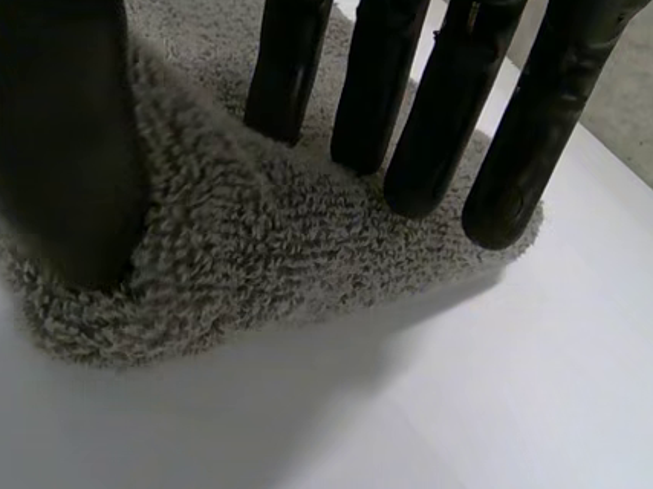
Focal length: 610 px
Operator: depth of the spot at pixel (581,433)
Report lengths in metres. Format: JSON
Robot: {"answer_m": 0.220}
Operator: If I'm looking through this camera, how far away is the spot at pixel (537,364)? Report lengths in metres. Format: JSON
Robot: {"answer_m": 0.231}
Operator: Estimate how far from the lens the spot at pixel (636,450) is. Report lengths in metres. Format: JSON
Robot: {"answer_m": 0.232}
Operator: What depth does the camera see the spot at pixel (603,173) at? Report lengths in metres. Format: JSON
Robot: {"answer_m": 0.536}
Operator: how far away is the spot at pixel (511,402) from the camera in this shot
Report lengths in metres. Format: JSON
Robot: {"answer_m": 0.209}
